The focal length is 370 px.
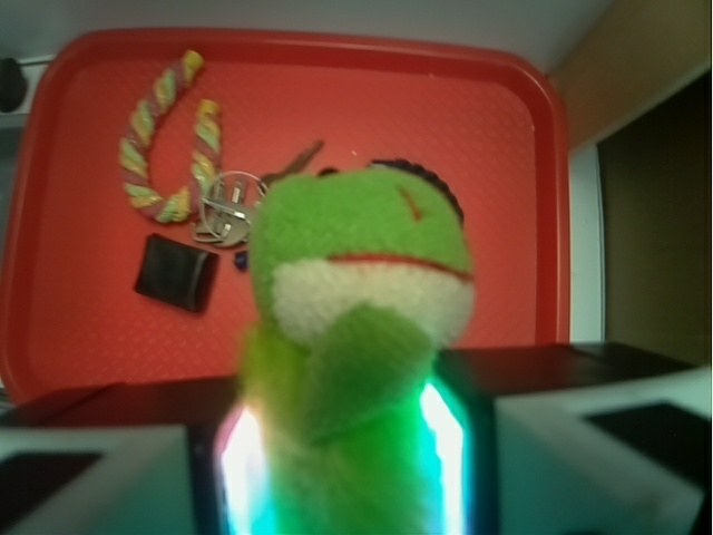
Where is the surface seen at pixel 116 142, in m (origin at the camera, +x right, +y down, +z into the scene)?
(-0.169, -0.099, 0.269)

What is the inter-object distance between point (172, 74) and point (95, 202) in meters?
0.11

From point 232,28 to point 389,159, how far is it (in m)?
0.16

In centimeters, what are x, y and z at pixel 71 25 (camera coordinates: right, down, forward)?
(-20.8, -19.3, 25.7)

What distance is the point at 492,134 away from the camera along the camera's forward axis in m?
0.28

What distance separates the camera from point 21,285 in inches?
9.91

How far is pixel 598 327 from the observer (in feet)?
0.91

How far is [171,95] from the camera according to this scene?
268 millimetres

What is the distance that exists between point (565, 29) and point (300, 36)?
194mm

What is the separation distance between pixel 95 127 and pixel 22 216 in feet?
0.28

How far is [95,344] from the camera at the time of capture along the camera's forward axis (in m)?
0.26

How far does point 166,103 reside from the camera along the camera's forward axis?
0.881 feet

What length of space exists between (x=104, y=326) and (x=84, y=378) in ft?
0.13

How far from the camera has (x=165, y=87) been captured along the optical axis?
0.27 metres

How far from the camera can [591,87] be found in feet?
0.81

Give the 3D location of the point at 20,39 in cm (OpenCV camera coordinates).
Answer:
(-25.9, -19.0, 26.0)

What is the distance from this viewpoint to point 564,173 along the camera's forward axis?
266 mm

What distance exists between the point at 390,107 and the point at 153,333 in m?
0.24
